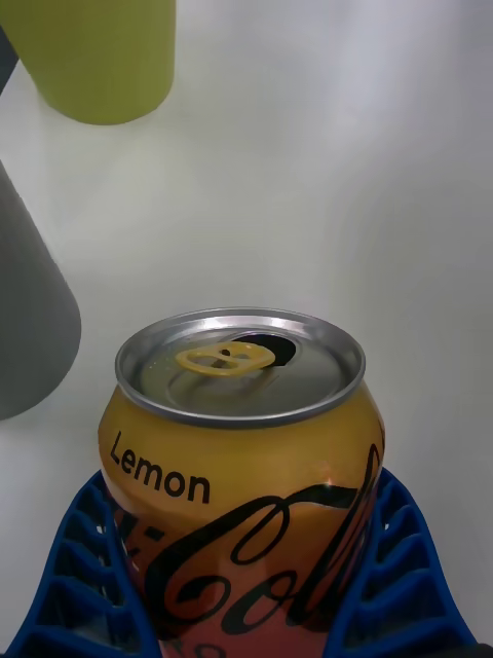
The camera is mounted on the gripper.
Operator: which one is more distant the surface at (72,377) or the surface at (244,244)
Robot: surface at (244,244)
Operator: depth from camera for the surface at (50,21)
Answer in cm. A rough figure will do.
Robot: 33
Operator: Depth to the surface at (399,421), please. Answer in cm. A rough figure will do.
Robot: 38
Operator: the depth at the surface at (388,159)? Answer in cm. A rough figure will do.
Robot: 48
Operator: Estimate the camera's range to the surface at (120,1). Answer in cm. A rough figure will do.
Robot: 33
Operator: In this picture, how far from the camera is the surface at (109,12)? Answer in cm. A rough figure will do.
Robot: 34
